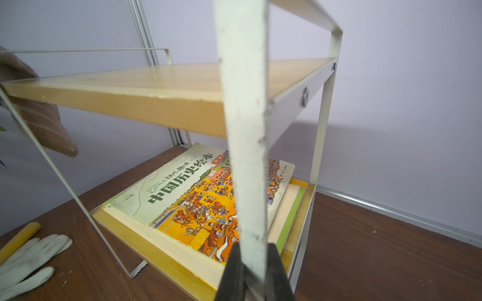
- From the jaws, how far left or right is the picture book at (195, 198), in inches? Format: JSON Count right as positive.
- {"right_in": -2.9}
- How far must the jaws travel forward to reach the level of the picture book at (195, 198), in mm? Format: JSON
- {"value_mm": 136}
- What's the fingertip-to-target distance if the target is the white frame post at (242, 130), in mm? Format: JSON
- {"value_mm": 73}
